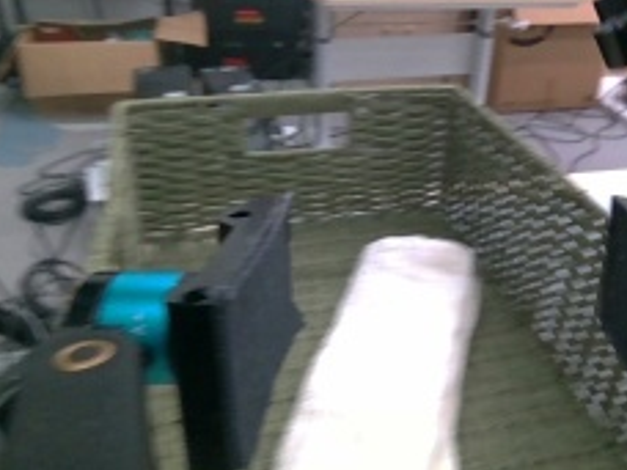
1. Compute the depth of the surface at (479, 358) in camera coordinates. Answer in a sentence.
The surface at (479, 358) sits 367mm from the camera.
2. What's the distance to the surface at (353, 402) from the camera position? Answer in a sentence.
From where the picture was taken, the surface at (353, 402) is about 323mm away.
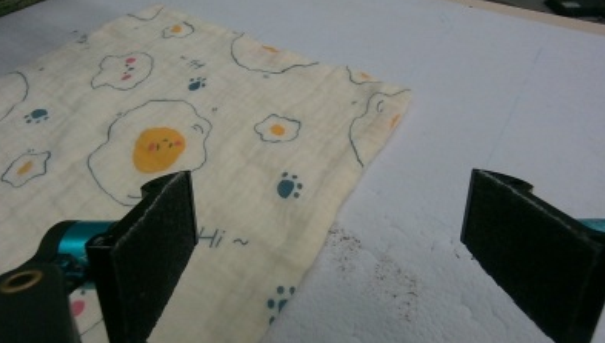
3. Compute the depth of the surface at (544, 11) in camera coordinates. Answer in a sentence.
The surface at (544, 11) sits 1705mm from the camera.
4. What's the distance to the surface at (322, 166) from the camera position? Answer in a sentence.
From where the picture was taken, the surface at (322, 166) is about 192mm away.
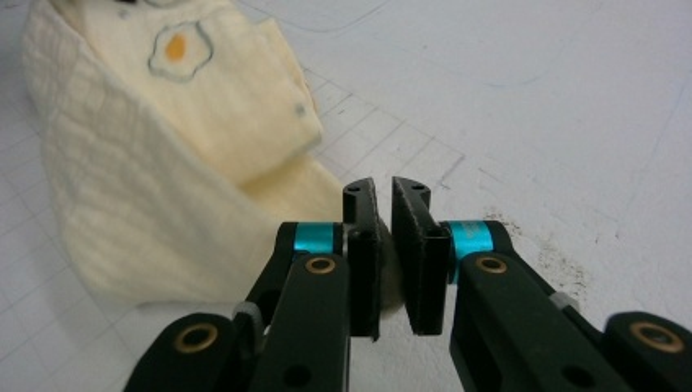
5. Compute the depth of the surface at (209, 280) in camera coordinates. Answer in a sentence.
The surface at (209, 280) sits 115mm from the camera.
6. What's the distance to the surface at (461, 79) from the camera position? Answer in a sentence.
From where the picture was taken, the surface at (461, 79) is about 226mm away.
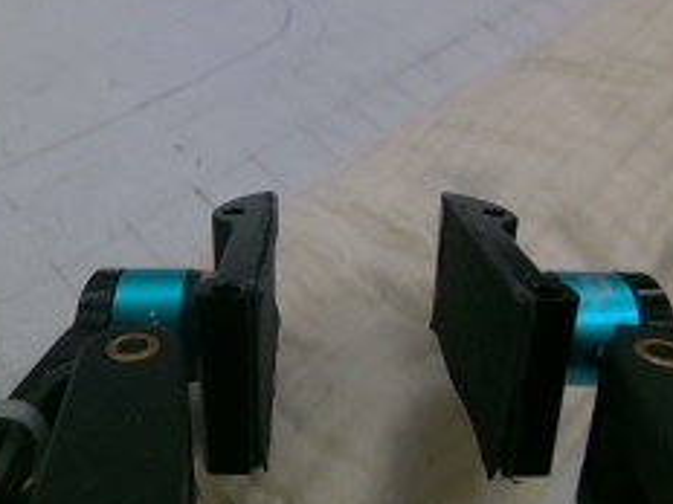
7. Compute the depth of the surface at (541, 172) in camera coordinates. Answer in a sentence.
The surface at (541, 172) sits 160mm from the camera.
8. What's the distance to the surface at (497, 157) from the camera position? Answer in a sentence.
From where the picture was taken, the surface at (497, 157) is about 166mm away.
